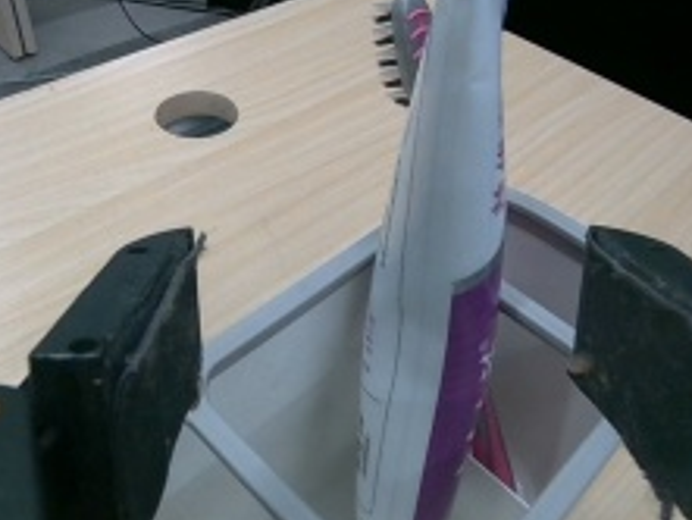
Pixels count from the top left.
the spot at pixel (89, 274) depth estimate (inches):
12.3
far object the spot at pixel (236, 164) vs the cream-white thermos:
Can't see any cream-white thermos
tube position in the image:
(443, 305)
